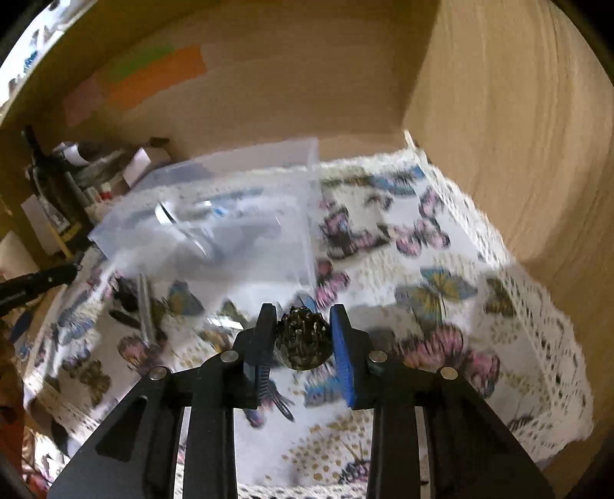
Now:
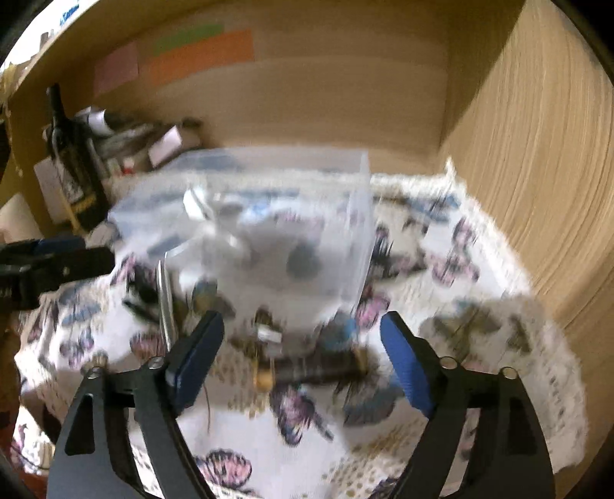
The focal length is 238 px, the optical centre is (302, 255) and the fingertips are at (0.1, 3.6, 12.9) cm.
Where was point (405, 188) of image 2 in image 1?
[367, 167]
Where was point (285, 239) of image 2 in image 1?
[249, 235]
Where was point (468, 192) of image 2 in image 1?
[429, 161]
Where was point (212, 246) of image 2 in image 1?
[183, 251]
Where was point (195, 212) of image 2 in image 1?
[167, 223]
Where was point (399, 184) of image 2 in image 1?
[360, 164]
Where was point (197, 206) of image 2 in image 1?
[167, 217]
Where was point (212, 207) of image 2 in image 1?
[180, 215]
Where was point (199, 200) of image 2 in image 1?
[167, 211]
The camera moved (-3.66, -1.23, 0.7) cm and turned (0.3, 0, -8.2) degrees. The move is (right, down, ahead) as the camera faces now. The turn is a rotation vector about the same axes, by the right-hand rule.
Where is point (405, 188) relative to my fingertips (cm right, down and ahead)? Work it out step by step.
Match in image 1: (367, 167)
Lens distortion: too large to triangulate
Estimated depth ≈ 30.2 cm
Right of the camera ≈ 14.4 cm
Down from the camera ≈ -9.4 cm
From the fingertips = (right, down, depth) - fingertips = (14.4, -9.4, 30.2) - (0.1, 3.6, 12.9) = (14.3, -13.0, 17.3) cm
Would closing now pinch that exact spot? no
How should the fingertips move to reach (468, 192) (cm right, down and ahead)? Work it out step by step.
Match in image 1: (429, 161)
Lens distortion: too large to triangulate
Estimated depth ≈ 23.6 cm
Right of the camera ≈ 20.8 cm
Down from the camera ≈ -7.9 cm
From the fingertips = (right, down, depth) - fingertips = (20.8, -7.9, 23.6) - (0.1, 3.6, 12.9) = (20.7, -11.5, 10.7) cm
Would closing now pinch that exact spot? no
